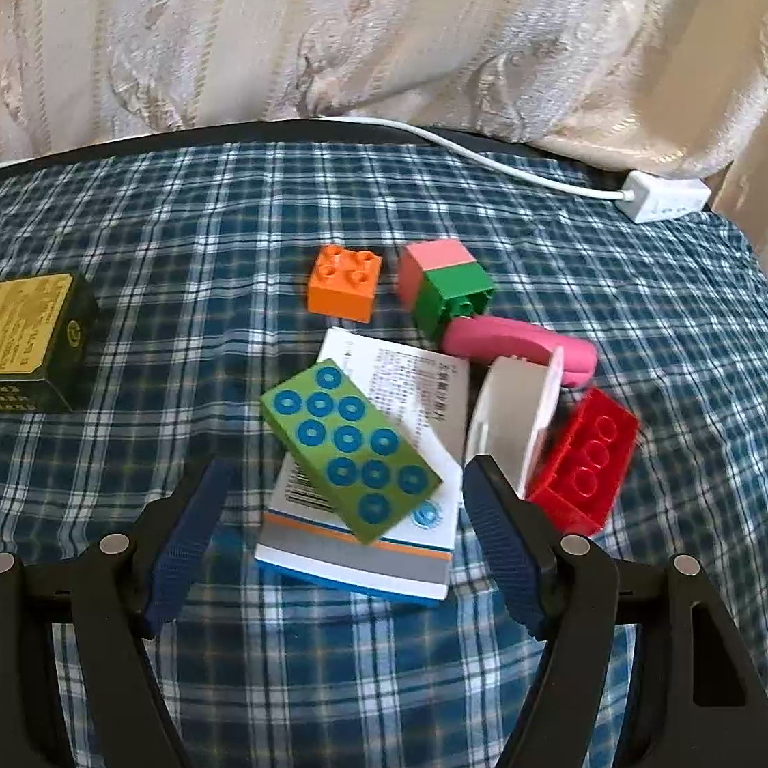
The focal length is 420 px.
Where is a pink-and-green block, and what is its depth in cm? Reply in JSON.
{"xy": [447, 285], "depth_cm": 18.8}
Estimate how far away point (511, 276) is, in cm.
24.4
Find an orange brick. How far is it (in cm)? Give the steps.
Pixel: (345, 282)
Edges: (310, 275), (376, 290)
Apparent span = sqrt((376 - 310)**2 + (290 - 275)**2) = 68 px
Physical span ~ 3.3 cm
Distance from the camera = focal length * physical span / apparent span = 420 * 3.3 / 68 = 20.4 cm
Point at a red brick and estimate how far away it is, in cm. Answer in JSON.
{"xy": [587, 463], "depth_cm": 14.7}
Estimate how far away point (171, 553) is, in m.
0.073
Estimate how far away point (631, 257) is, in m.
0.279
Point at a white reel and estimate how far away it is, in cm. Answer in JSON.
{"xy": [512, 415], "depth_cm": 12.6}
